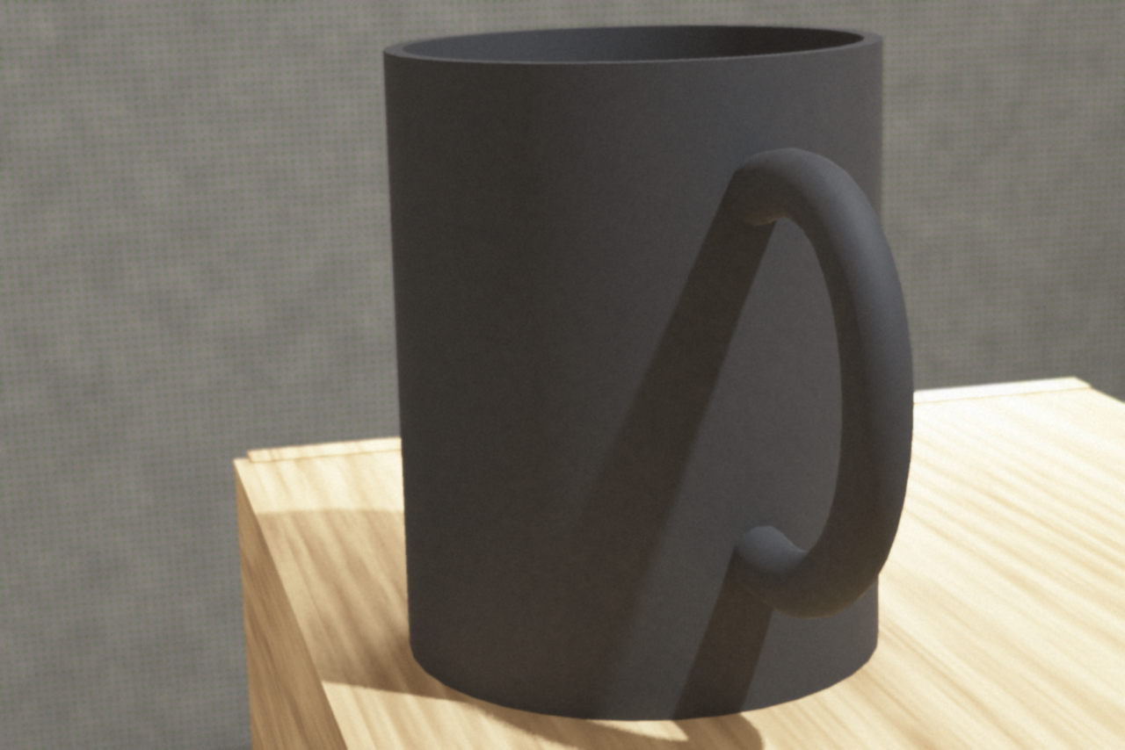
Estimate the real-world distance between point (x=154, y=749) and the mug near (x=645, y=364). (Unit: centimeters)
272

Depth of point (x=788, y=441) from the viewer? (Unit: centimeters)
32

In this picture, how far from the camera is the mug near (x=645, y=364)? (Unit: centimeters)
31

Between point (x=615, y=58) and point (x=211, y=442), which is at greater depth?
point (x=211, y=442)

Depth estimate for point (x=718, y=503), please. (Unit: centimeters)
32

